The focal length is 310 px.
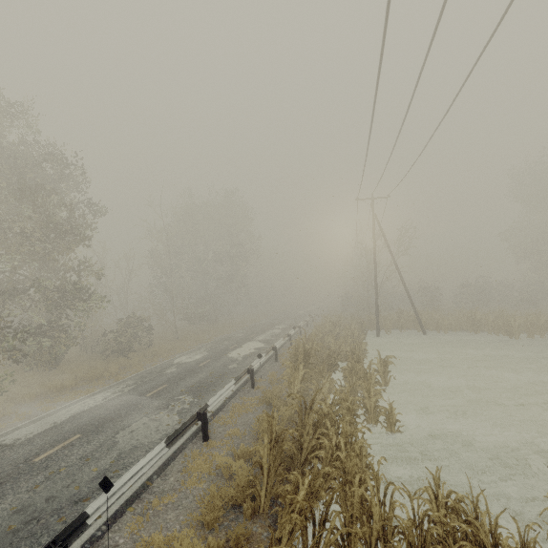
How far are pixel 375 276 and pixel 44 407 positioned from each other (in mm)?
23691

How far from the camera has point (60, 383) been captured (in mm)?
16317

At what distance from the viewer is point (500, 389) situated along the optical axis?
44.2 feet

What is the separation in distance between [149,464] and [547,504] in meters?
9.00

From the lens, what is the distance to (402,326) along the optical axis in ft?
92.6

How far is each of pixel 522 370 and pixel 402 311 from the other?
14069mm

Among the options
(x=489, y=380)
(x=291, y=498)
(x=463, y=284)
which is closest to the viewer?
(x=291, y=498)

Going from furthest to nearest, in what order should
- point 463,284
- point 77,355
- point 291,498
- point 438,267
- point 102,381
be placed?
1. point 438,267
2. point 463,284
3. point 77,355
4. point 102,381
5. point 291,498

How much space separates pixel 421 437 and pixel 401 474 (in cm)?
229

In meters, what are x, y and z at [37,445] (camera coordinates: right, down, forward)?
(-7.41, 5.38, 9.81)

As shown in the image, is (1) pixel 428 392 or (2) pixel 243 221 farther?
(2) pixel 243 221

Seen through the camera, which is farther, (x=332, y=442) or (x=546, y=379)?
(x=546, y=379)

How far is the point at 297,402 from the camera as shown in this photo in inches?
440

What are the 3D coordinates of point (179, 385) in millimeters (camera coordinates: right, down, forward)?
(-4623, 5416, 15067)

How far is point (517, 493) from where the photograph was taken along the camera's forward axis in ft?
23.7

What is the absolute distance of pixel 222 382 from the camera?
15185 millimetres

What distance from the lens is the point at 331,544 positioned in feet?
15.2

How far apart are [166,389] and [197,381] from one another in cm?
151

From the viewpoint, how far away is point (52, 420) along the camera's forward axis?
12.0 m

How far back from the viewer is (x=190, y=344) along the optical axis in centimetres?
2834

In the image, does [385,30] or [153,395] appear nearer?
[385,30]
